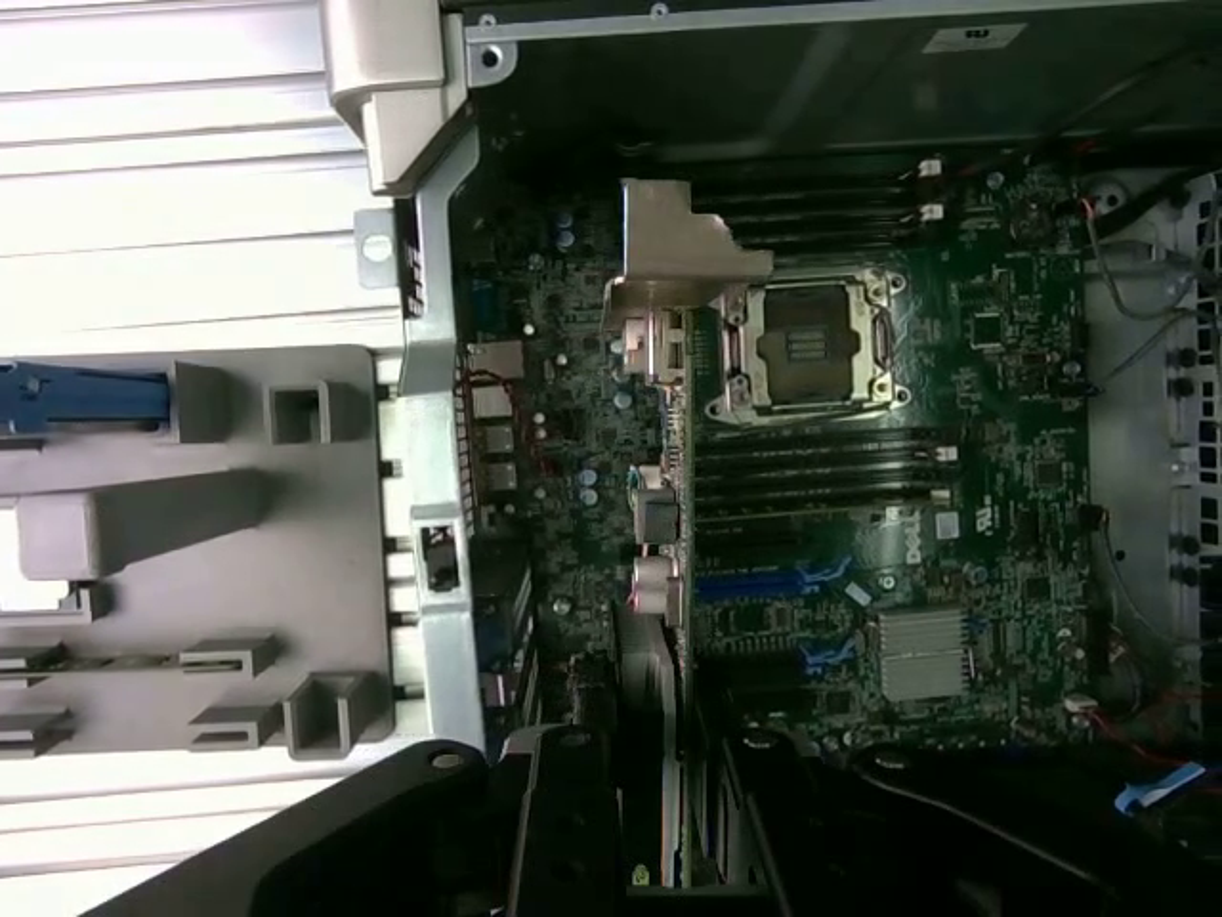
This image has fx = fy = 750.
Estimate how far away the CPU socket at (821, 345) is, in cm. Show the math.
Physical size ≈ 8.5 cm
Endpoints: (722, 352), (894, 341)
Apparent size = √((894 - 722)² + (352 - 341)²) = 172 px
Distance from the camera = focal length × physical size / apparent size = 750 × 8.5 / 172 = 37.1 cm
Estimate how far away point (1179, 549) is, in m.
0.396
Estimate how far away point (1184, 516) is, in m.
0.394
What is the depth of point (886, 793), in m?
0.096
